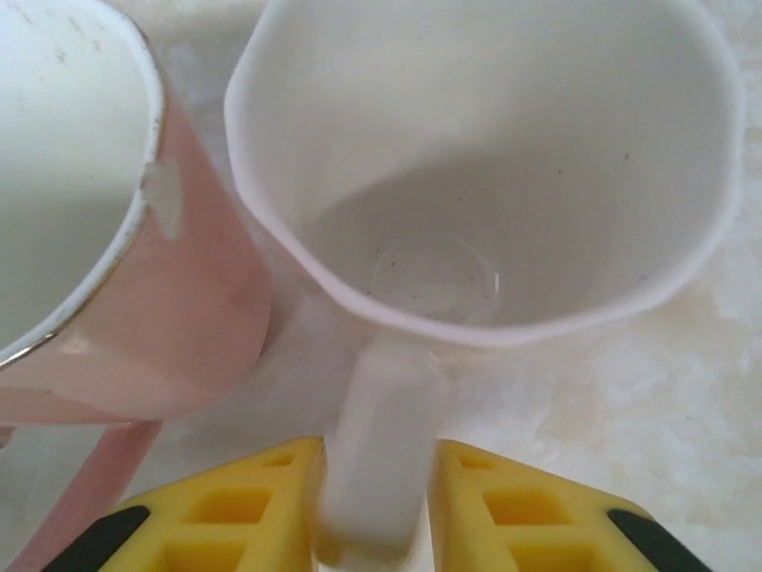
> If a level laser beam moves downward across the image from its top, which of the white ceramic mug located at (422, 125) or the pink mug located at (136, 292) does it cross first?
The white ceramic mug
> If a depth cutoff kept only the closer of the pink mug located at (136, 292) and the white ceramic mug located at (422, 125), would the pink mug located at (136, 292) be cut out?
No
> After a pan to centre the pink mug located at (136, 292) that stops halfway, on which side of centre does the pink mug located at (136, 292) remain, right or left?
Left
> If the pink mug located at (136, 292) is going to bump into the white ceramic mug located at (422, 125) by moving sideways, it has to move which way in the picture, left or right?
Right
